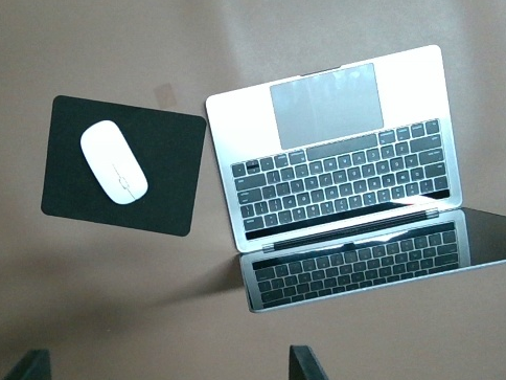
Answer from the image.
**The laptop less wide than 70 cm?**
yes

